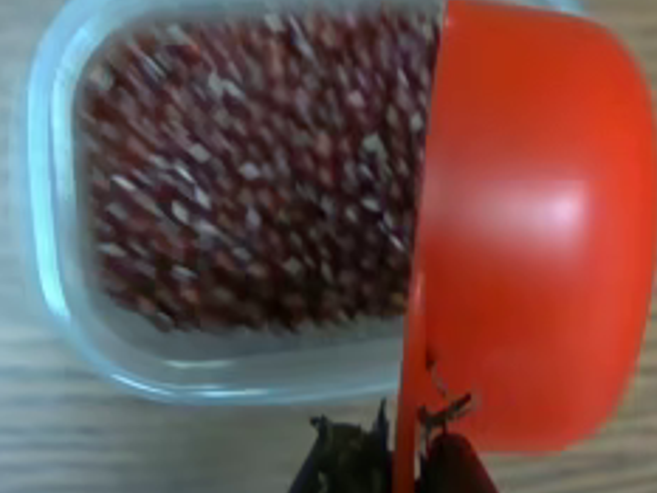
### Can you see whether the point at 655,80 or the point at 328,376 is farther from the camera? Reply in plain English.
The point at 655,80 is the more distant one.

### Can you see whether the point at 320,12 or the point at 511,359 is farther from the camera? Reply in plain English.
The point at 320,12 is the more distant one.

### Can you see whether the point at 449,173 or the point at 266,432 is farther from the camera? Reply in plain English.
The point at 266,432 is the more distant one.

